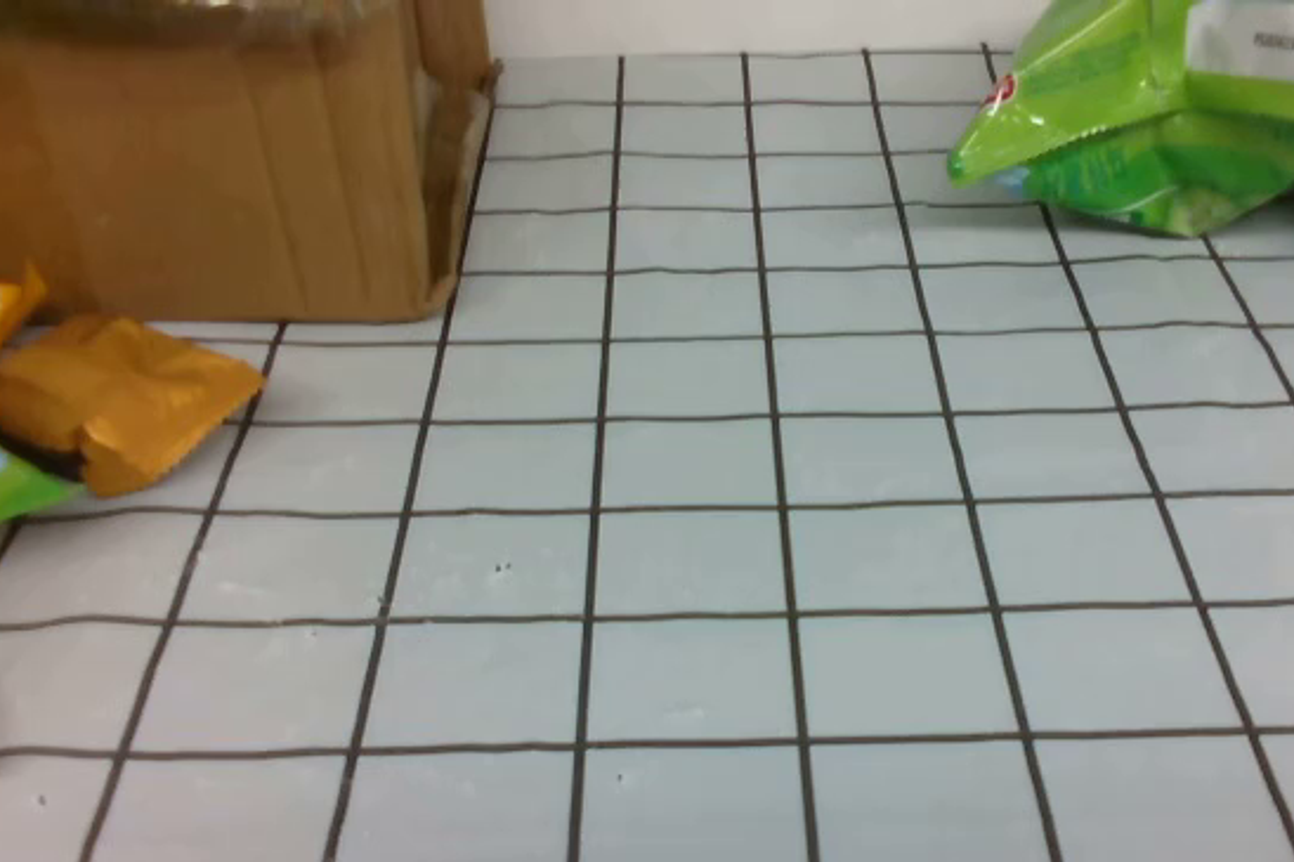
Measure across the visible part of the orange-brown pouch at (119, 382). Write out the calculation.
Real size: about 4.6 cm
Edges: (82, 481), (142, 324)
Apparent size = sqrt((142 - 82)^2 + (481 - 324)^2) = 168 px
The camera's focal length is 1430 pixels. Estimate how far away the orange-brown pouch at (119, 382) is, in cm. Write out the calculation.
Depth = focal length * real size / apparent size = 1430 * 4.6 / 168 = 39.2 cm
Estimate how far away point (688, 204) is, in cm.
48.9
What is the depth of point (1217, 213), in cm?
47.4
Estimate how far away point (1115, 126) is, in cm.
44.3
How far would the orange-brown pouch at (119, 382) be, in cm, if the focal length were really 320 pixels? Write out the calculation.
Depth = focal length * real size / apparent size = 320 * 4.6 / 168 = 8.8 cm
